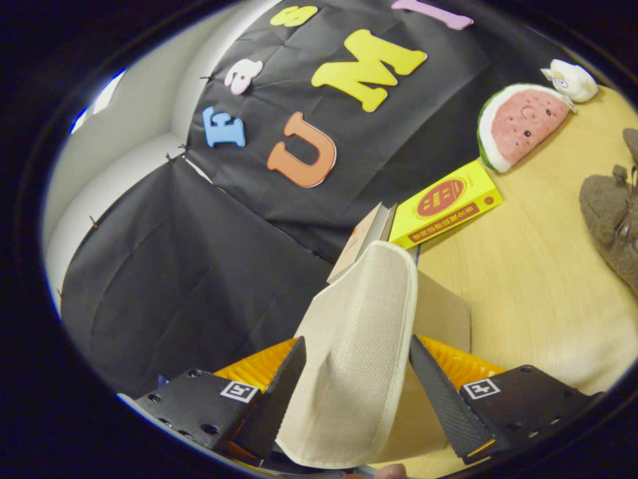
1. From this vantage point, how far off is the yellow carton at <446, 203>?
Roughly 0.374 m.
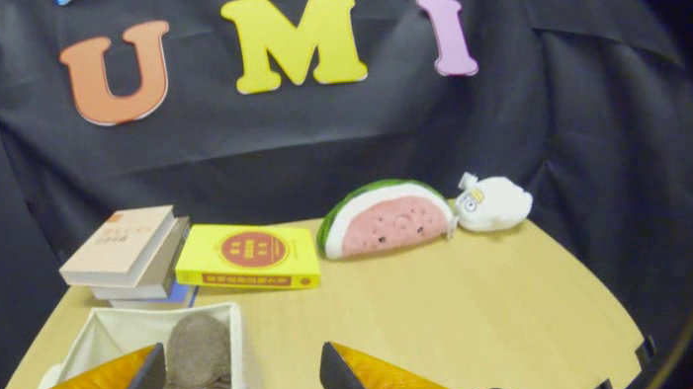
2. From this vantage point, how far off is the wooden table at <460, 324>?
Roughly 0.479 m.
